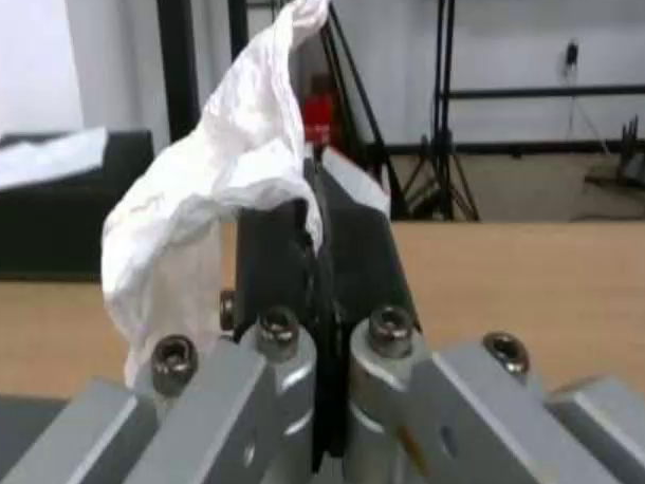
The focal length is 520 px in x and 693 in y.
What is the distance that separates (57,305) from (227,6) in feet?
2.744

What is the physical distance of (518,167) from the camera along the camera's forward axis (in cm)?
282.4

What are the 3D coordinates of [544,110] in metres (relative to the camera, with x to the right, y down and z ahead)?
(1.138, -0.521, 2.801)

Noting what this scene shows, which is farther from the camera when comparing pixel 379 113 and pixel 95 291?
pixel 379 113

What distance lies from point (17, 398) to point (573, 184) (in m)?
2.717

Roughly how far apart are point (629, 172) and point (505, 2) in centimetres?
86.5

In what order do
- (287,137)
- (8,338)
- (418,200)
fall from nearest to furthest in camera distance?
(287,137) < (8,338) < (418,200)

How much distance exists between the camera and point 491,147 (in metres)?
2.877

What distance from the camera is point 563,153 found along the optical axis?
288.0 centimetres

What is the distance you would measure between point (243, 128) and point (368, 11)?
2.676 m

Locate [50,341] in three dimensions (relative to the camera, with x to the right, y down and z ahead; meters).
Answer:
(-0.261, 0.072, 0.469)

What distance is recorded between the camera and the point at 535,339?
1.563 feet

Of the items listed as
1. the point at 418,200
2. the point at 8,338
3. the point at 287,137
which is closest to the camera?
the point at 287,137

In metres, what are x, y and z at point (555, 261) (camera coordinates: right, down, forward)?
(0.239, 0.014, 0.569)

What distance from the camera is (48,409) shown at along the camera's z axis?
406mm

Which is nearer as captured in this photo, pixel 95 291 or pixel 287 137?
pixel 287 137

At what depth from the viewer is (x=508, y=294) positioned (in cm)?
52.8

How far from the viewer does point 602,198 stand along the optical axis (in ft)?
8.404

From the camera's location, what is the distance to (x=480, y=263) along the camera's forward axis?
57.0cm

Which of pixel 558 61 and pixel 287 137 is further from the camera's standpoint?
pixel 558 61

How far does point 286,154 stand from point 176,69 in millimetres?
644

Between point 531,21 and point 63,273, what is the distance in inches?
103.15

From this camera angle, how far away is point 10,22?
553mm
